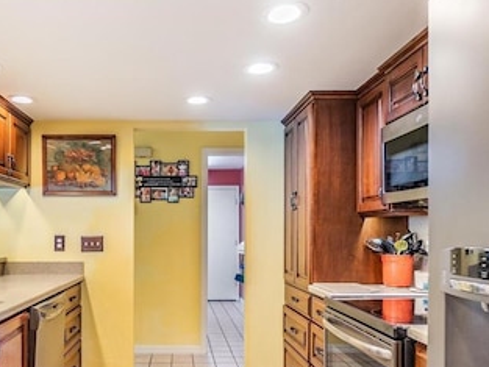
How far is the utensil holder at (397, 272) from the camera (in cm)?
262.9
